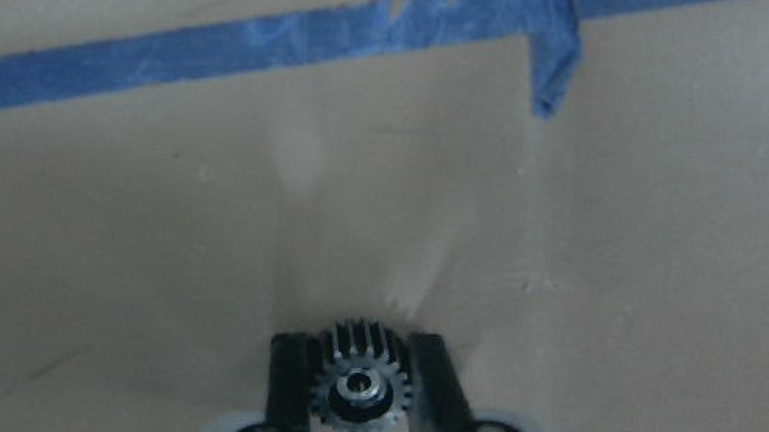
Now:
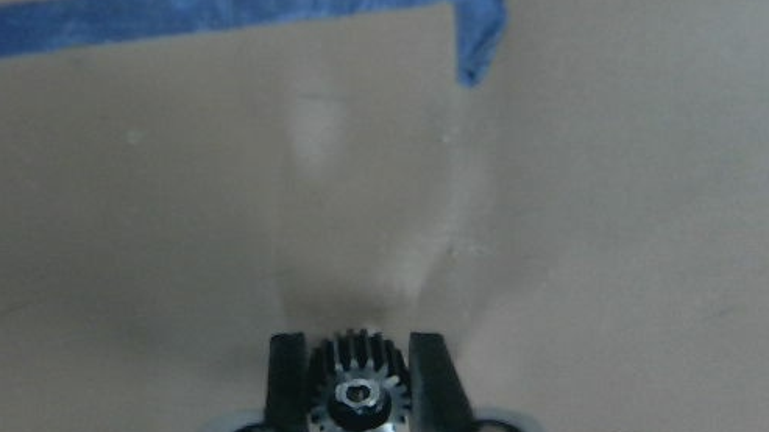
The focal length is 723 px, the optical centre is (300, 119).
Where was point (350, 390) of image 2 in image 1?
on the gripper
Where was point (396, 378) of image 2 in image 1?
on the gripper
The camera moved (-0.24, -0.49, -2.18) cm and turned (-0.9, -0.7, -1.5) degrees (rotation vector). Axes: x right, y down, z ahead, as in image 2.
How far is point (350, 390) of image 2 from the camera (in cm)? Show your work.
In image 1: it moves with the camera, so can't triangulate
Estimated depth ≈ 13.2 cm
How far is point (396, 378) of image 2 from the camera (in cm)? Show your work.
In image 1: it moves with the camera, so can't triangulate
Estimated depth ≈ 14.0 cm
